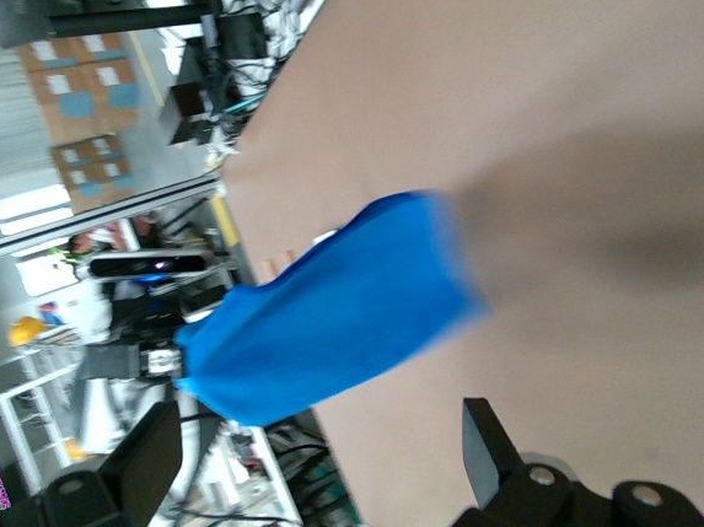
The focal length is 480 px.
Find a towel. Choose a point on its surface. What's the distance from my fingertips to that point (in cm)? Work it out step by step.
Where the fingertips would meet: pixel (322, 407), depth ~ 16.4 cm
Towel: pixel (326, 324), depth ~ 34.8 cm
Forward = object depth - fingertip depth = 34.8 - 16.4 = 18.4 cm
Right of the fingertips ~ -0.9 cm
Down from the fingertips ~ 0.7 cm
Total distance = sqrt(forward**2 + right**2 + down**2) = sqrt(18.4**2 + (-0.9)**2 + 0.7**2) = 18.4 cm
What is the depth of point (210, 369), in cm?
33.1
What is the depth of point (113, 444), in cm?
52.3
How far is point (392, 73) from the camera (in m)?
0.600
